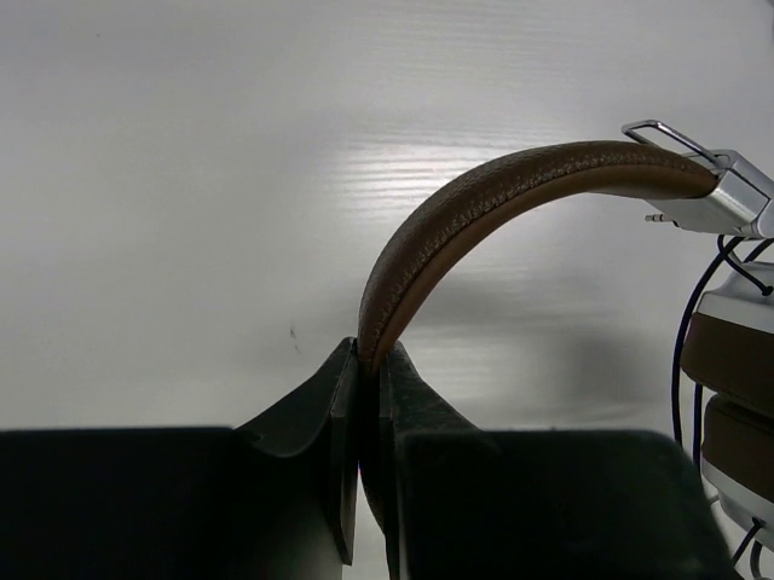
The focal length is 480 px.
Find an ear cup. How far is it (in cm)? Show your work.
Position in the image: (727, 355)
Edge pixels: (724, 395), (744, 326)
Size in pixels = √((744 − 724)² + (395 − 326)²) = 72 px
Physical size ≈ 2.4 cm
Distance from the camera = focal length × physical size / size in pixels = 480 × 2.4 / 72 = 16.0 cm
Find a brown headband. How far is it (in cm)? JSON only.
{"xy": [509, 186], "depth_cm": 11.3}
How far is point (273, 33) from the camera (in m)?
0.237
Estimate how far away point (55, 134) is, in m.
0.222
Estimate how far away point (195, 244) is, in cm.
22.9
